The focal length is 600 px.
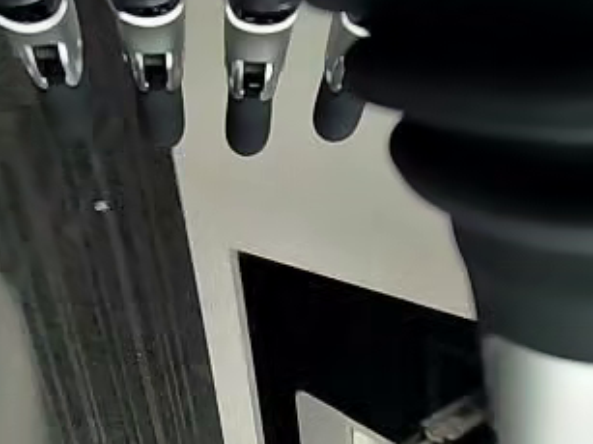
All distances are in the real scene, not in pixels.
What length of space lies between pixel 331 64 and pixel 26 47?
0.070 meters

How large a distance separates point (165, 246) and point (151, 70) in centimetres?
60.3

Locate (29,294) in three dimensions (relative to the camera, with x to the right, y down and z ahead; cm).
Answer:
(-30.4, 8.2, 65.9)

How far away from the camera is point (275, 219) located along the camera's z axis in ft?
1.983

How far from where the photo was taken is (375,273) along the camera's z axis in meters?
0.501

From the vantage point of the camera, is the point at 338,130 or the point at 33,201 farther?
the point at 33,201

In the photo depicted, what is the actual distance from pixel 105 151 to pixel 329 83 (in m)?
0.589

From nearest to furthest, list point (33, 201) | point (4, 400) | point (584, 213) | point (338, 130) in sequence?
point (584, 213) < point (4, 400) < point (338, 130) < point (33, 201)

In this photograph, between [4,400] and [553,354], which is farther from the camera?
[4,400]

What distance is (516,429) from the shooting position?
6.0cm

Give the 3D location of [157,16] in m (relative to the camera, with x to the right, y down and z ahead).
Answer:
(-0.034, -0.049, 0.149)

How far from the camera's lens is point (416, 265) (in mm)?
461

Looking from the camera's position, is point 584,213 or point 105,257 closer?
point 584,213

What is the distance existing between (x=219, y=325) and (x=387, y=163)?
0.397 metres

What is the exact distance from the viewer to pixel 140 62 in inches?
6.43

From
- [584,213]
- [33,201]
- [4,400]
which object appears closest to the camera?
[584,213]

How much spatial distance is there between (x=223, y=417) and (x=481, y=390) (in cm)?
49.5

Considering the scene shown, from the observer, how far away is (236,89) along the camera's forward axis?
167 millimetres

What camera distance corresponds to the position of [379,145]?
46.1 centimetres

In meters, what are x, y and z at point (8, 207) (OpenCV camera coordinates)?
(-0.312, -0.016, 0.636)

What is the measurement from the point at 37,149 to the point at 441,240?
44.6cm

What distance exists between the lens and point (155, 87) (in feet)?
0.568

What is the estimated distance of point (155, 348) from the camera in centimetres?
76.3
